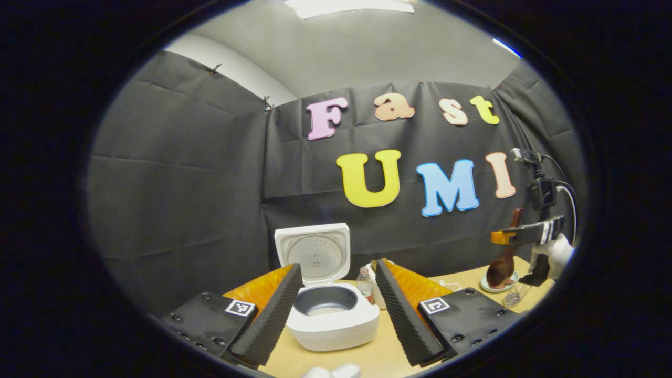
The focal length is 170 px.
closer to viewer the point at (250,237) vs the point at (448,229): the point at (448,229)
distance from the point at (329,261) to the point at (329,287): 123 millimetres
camera depth of the point at (329,261): 571 millimetres
the point at (426,168) vs the point at (329,287) closest: the point at (329,287)
the point at (250,237) ↔ the point at (397,235) distance: 839 millimetres
